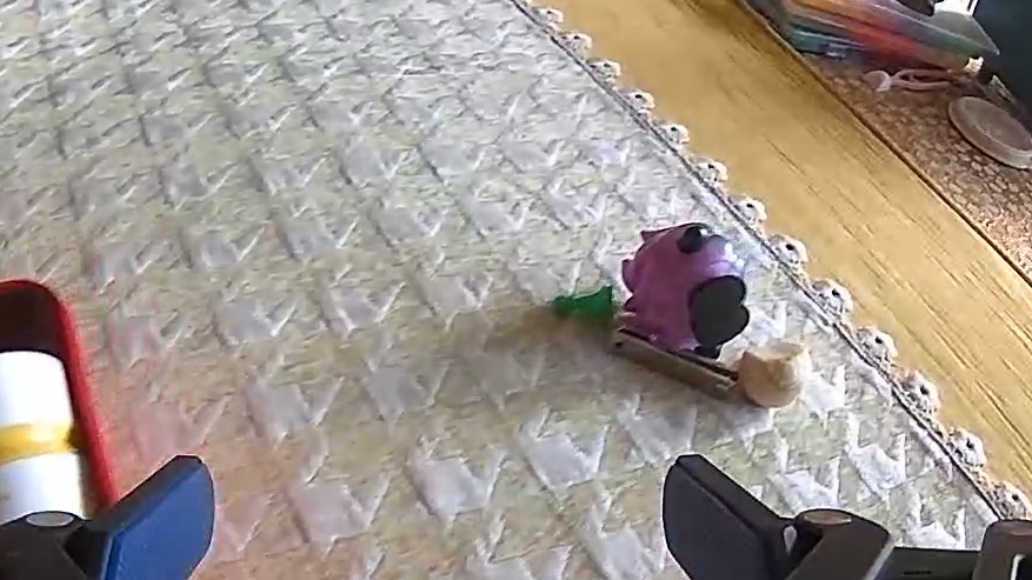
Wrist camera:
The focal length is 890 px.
Before I do anything, I need to know how wide the purple toy located at [681, 279] is.
(A) 2.4 cm (B) 4.7 cm (C) 1.3 cm (D) 0.7 cm
Answer: B
How far does the purple toy located at [681, 279] lie from the point of view of this shot?
(A) 12.1 cm (B) 33.5 cm (C) 55.7 cm (D) 20.1 cm
Answer: B
At what distance from the camera does the pale quilted cloth located at [308, 194] appear?
(A) 18.5 cm (B) 3.9 cm (C) 40.3 cm (D) 8.5 cm
Answer: C
